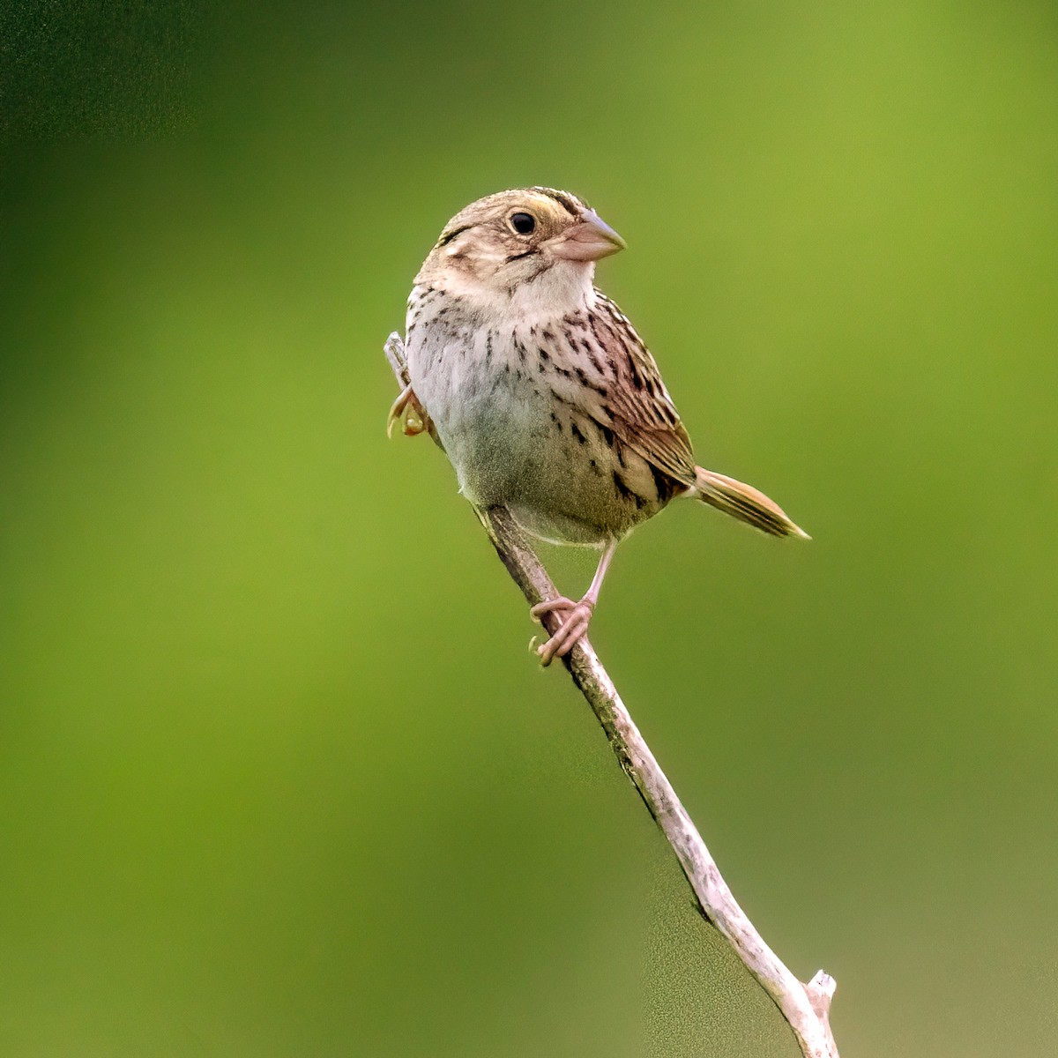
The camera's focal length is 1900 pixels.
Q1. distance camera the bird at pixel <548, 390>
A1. around 15.0 inches

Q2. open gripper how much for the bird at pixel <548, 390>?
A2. around 2.1 inches

